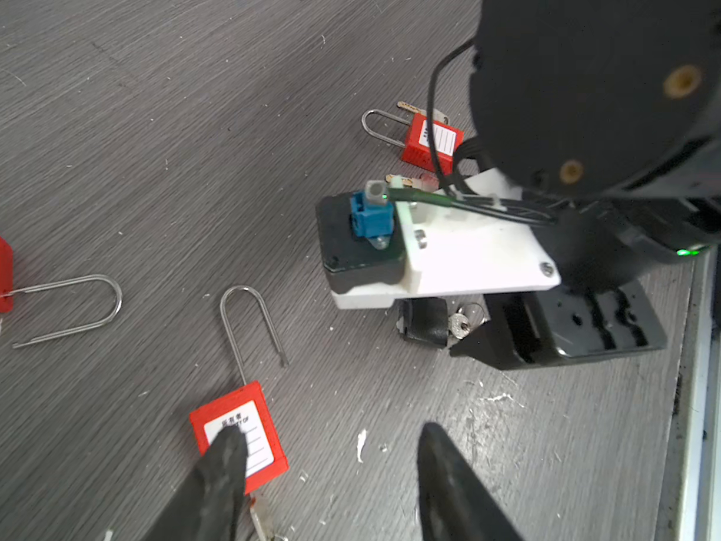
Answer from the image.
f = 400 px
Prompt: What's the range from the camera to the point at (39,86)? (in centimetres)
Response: 27.0

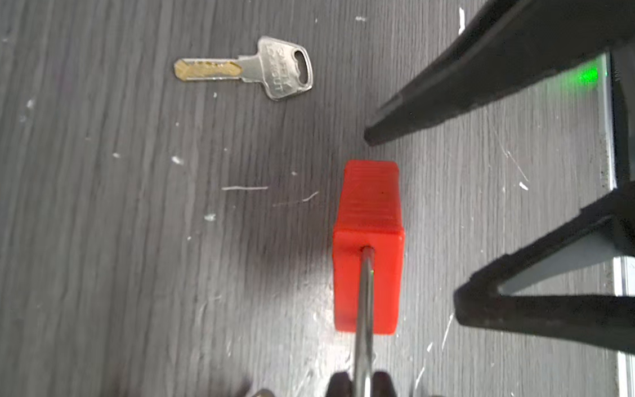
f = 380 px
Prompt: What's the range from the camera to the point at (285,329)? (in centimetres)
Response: 14.9

